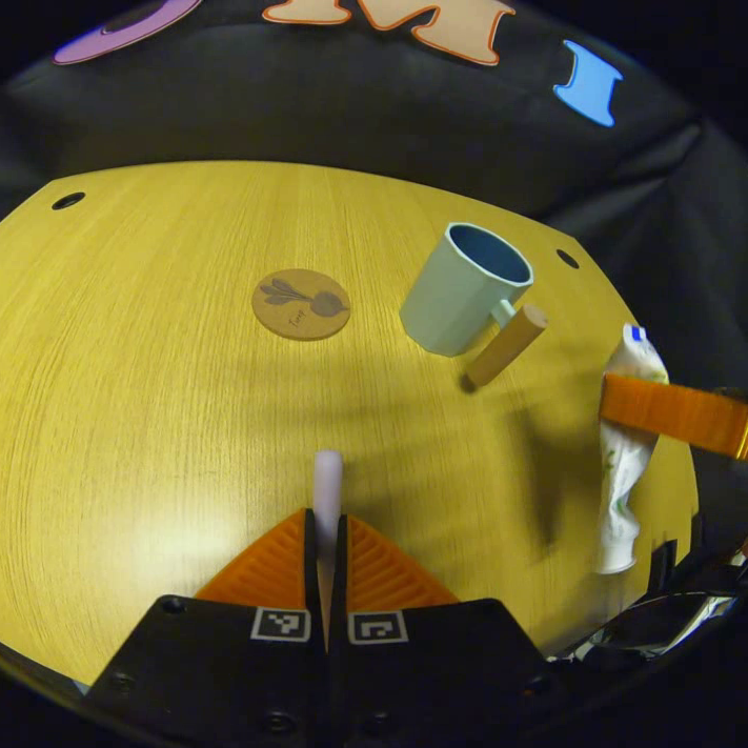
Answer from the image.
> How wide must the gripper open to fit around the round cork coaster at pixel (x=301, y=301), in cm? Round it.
Roughly 8 cm
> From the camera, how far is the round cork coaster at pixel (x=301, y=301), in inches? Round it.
Roughly 11 in
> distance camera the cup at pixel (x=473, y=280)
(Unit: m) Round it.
Roughly 0.20 m
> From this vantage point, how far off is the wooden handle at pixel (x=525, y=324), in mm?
Roughly 175 mm
